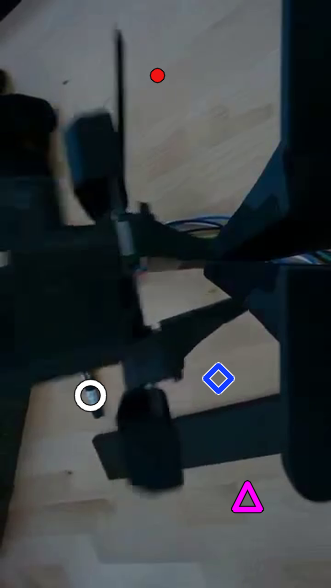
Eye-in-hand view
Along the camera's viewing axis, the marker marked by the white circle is 34 centimetres out.
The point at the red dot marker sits 26 centimetres from the camera.
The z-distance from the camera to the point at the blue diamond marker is 29 centimetres.
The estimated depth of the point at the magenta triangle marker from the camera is 30 centimetres.
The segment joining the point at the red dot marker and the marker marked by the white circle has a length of 33 centimetres.
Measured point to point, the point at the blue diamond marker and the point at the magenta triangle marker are 13 centimetres apart.
